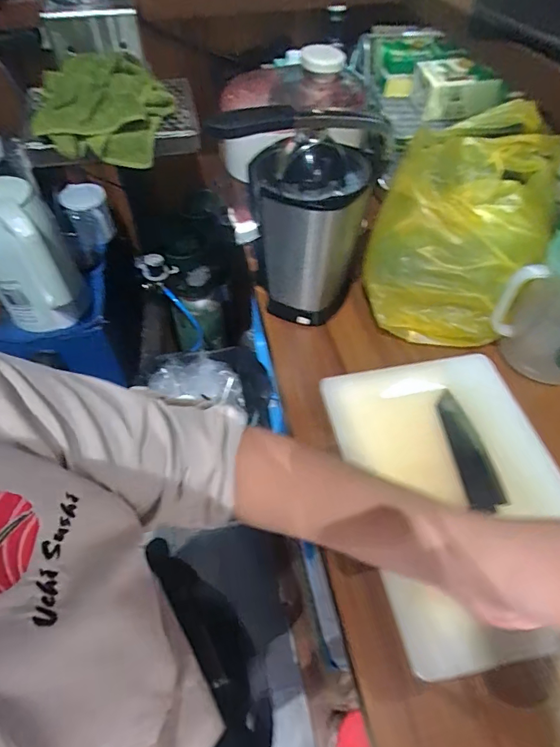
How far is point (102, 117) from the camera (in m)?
0.540
